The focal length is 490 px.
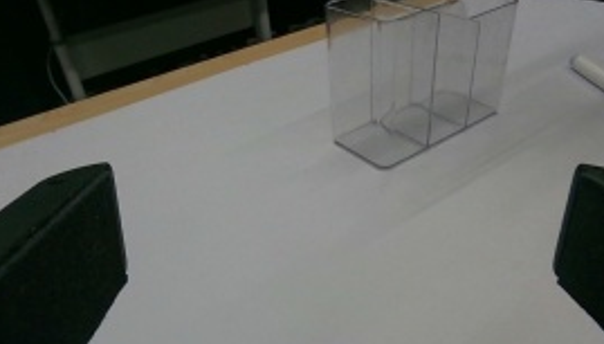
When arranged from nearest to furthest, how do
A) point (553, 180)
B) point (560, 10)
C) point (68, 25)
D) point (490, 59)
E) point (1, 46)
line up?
point (553, 180), point (490, 59), point (560, 10), point (1, 46), point (68, 25)

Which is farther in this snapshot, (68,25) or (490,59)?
(68,25)

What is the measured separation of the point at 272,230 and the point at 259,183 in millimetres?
55

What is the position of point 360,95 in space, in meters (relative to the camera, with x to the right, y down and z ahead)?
(0.039, -0.051, 0.333)

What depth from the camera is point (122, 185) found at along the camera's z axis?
359 mm

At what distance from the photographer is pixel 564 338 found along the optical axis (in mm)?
214

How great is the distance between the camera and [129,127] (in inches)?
17.32

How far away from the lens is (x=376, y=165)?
0.35 metres

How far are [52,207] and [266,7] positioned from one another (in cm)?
206.7

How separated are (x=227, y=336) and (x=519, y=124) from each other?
0.27 meters

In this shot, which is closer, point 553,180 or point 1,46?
point 553,180

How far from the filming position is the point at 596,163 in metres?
0.33

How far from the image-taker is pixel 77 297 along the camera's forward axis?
0.248 ft

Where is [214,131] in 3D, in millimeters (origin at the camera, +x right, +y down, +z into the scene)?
(-74, -34, 416)

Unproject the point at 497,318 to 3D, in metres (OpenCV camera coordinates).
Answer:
(0.094, 0.070, 0.228)

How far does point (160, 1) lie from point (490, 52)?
1795mm

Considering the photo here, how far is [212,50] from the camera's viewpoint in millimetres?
2039

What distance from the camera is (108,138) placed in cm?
42.4

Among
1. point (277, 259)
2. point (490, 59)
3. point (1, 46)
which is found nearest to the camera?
point (277, 259)

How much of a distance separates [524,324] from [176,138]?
0.30 m

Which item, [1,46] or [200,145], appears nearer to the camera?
[200,145]

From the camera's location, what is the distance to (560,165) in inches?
12.83

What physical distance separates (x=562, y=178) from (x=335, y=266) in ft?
0.54
